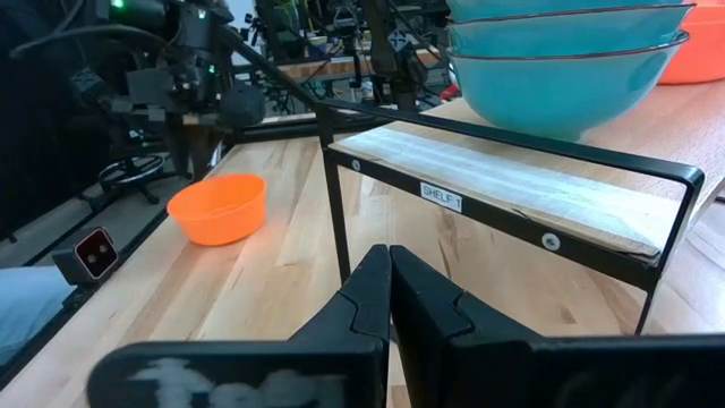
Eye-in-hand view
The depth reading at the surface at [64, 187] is 92.1 in.
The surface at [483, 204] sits 7.1 in from the camera.
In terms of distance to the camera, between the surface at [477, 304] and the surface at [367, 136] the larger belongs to the surface at [367, 136].
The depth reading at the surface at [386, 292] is 3.0 in.
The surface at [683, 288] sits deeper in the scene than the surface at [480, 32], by 3.8 in.
